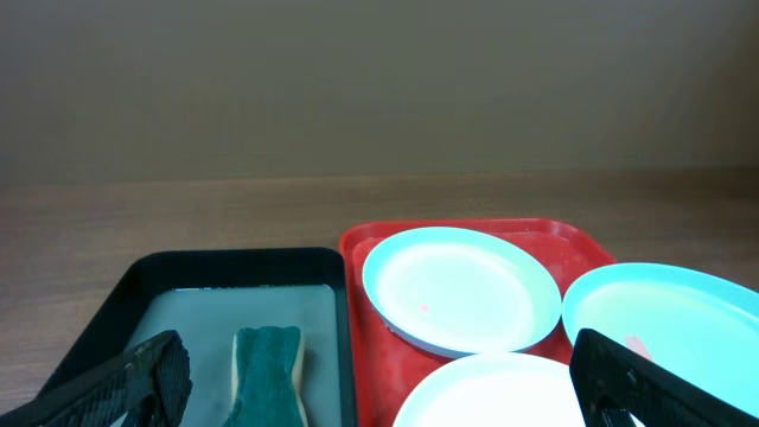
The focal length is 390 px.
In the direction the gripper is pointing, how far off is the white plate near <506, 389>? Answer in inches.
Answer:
4.9
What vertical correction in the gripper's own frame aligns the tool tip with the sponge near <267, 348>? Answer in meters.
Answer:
0.134 down
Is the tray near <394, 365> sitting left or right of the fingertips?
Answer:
right
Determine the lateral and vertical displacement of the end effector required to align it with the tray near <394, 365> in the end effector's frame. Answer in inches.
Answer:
0.5 to the right; 6.6 down
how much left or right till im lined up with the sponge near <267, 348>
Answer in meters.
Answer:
0.080 to the left
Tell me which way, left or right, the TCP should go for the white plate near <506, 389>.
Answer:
right
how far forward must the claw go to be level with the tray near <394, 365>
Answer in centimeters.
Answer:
14.8
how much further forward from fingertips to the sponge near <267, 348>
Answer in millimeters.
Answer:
133
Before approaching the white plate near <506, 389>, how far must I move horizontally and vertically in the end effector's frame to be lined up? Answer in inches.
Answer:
3.7 to the right; 6.6 down
